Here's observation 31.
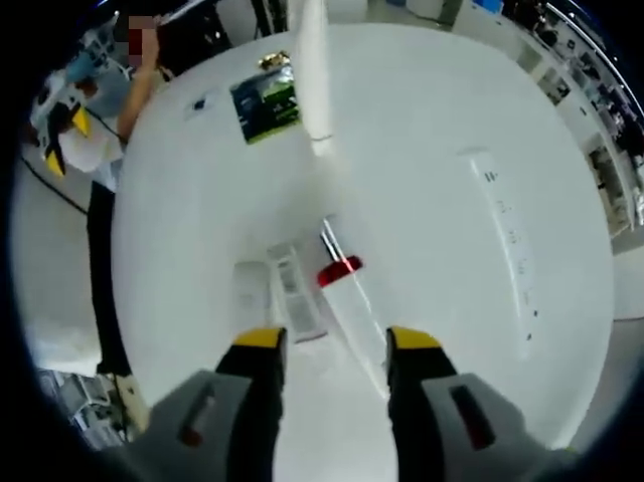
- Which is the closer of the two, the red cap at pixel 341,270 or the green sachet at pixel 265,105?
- Pretty sure it's the red cap.
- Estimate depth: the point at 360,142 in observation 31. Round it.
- The camera is 0.22m from the point at 360,142 in observation 31.
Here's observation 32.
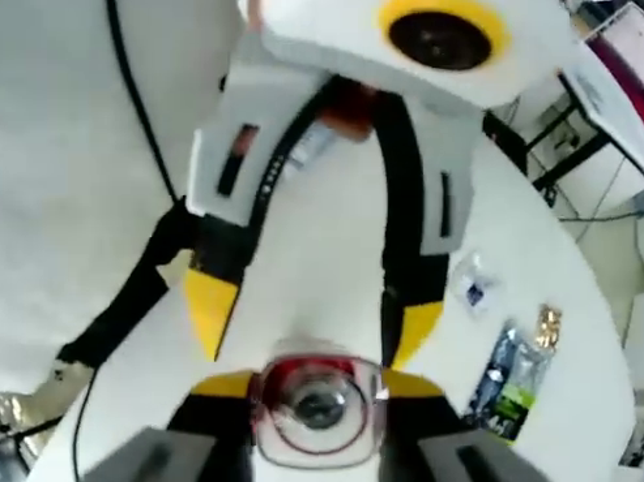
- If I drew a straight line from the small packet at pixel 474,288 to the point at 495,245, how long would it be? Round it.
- About 0.07m.
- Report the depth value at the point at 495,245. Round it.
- It's roughly 0.28m from the lens.
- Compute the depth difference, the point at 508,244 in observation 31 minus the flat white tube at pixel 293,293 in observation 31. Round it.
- The point at 508,244 in observation 31 is farther by 0.03m.
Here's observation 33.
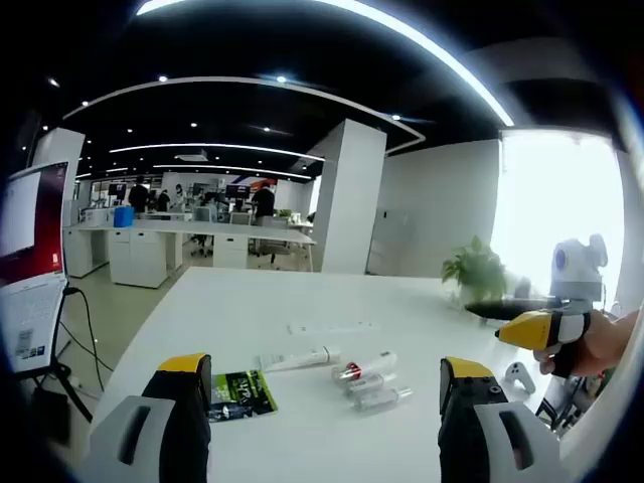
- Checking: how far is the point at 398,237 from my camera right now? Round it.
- Around 3.31m.
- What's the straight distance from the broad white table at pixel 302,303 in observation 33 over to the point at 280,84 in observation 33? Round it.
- Roughly 2.52m.
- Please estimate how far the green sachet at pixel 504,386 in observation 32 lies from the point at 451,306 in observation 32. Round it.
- 0.13m
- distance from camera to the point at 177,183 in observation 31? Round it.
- Estimated at 0.22m.
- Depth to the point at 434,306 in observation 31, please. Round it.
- Somewhere near 0.18m.
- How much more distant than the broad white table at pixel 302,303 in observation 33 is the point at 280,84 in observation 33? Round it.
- The point at 280,84 in observation 33 is farther by 1.01m.
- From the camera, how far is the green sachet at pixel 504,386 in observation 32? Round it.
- Depth: 0.23m.
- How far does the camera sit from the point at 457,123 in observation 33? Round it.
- Close to 1.94m.
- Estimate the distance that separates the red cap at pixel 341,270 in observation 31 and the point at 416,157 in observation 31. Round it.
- Looks like 0.16m.
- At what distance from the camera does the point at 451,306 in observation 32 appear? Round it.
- It's about 0.25m away.
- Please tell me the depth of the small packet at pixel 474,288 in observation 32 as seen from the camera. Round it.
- Around 0.26m.
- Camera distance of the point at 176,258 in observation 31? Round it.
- It's roughly 0.20m from the lens.
